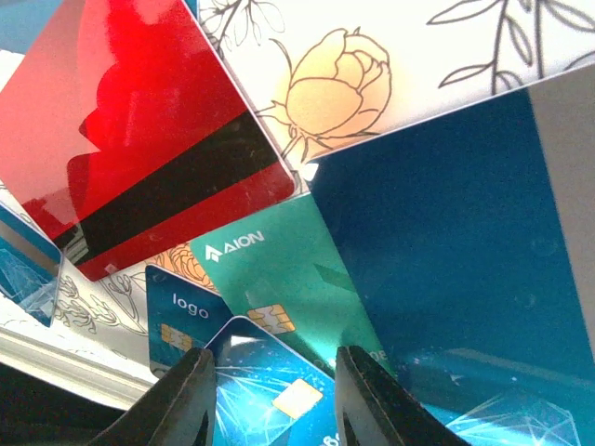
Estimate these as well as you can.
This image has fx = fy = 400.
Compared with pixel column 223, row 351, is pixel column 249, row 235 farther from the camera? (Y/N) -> N
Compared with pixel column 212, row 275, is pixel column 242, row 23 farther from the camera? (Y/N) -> N
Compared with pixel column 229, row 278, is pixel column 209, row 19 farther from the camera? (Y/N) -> N
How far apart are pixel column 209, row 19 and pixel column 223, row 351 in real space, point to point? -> 3.4 inches
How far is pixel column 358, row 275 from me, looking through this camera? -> 3.3 inches
